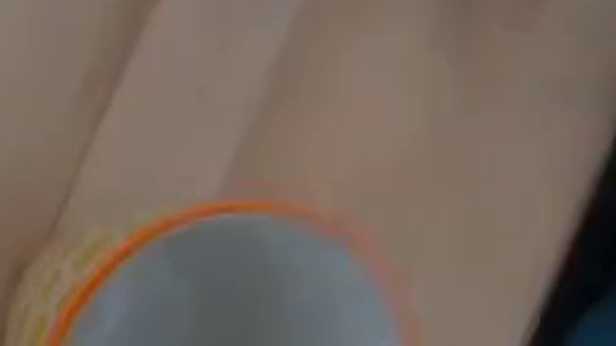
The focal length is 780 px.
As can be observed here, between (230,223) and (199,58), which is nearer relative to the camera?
(230,223)

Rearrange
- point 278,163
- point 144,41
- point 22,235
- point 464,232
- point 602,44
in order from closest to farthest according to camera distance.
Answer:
1. point 22,235
2. point 144,41
3. point 278,163
4. point 464,232
5. point 602,44

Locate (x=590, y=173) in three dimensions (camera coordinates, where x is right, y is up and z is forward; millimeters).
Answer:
(115, -2, 349)

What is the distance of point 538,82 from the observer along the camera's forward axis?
1.097 feet

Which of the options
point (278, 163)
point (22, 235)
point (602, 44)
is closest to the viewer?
point (22, 235)

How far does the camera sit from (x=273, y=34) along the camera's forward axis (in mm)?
277

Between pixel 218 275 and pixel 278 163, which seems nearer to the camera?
pixel 218 275

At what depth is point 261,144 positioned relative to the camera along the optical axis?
0.28 metres

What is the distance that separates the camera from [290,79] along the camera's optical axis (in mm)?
280

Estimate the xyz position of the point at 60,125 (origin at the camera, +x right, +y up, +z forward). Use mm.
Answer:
(-78, 16, 240)

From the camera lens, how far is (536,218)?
0.34 meters

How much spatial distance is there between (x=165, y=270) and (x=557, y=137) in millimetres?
232

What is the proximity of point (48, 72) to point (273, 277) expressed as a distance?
4.75 inches

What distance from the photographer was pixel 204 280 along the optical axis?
0.15 m

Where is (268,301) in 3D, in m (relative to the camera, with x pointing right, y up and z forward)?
(-0.008, -0.026, 0.159)

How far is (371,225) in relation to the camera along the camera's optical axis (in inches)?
11.69

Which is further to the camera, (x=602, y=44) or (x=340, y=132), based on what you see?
(x=602, y=44)

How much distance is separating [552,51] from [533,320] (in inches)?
4.27

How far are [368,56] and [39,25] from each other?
119mm

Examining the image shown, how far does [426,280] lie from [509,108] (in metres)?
0.07

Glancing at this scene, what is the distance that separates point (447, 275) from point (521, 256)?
0.120 ft

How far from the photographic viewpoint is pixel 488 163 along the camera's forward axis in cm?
32.3

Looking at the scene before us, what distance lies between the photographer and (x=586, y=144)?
1.139ft
